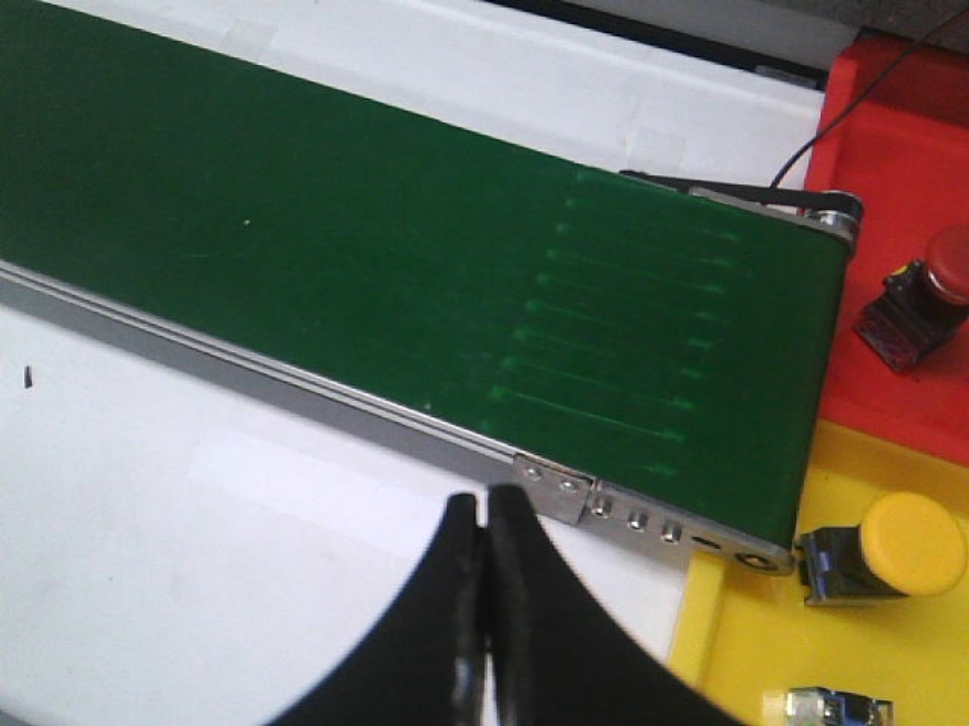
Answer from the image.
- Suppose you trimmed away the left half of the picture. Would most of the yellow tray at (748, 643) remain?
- yes
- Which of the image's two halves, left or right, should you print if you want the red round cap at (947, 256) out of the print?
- left
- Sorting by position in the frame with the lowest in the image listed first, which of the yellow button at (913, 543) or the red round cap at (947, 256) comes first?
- the yellow button
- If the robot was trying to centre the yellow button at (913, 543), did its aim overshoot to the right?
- no
